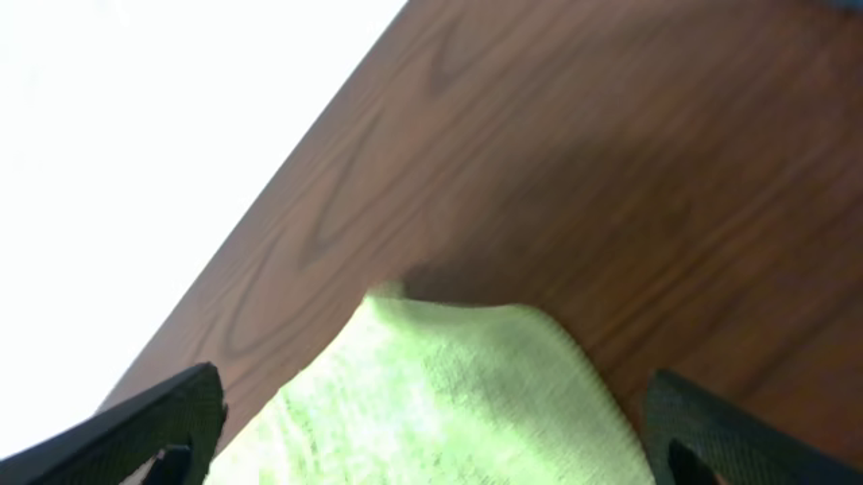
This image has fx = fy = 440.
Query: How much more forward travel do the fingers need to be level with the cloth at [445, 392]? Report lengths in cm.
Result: ~6.4 centimeters
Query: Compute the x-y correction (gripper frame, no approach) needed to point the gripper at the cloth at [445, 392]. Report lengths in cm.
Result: 0.7 centimeters right, then 5.9 centimeters down
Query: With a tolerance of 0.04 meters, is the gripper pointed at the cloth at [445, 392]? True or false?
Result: false
